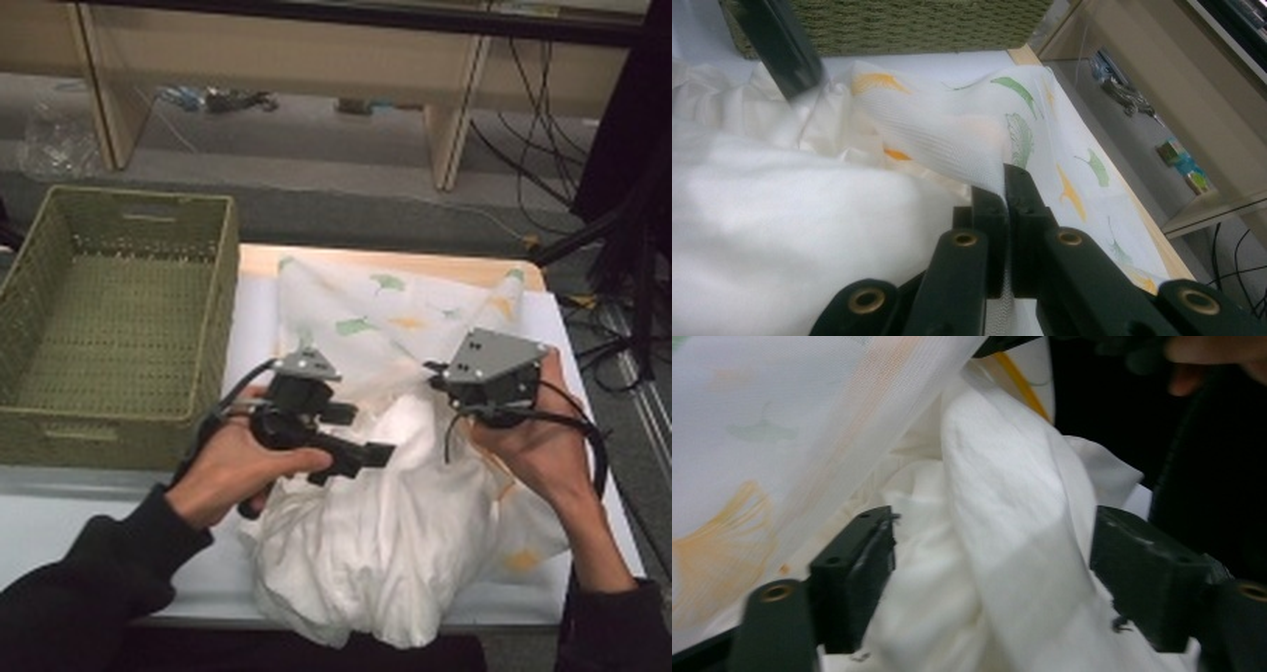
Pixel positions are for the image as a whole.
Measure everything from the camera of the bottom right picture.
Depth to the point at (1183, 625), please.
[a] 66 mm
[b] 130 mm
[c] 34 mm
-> a
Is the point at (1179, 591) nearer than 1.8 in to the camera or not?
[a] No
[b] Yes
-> a
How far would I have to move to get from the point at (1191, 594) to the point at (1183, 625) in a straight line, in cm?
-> 0.7 cm
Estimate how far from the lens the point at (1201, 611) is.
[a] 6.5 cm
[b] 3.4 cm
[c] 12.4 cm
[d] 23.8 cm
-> a
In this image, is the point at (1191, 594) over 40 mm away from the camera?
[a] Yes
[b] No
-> a
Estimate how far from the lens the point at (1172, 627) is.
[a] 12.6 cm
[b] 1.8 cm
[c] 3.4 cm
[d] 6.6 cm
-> d
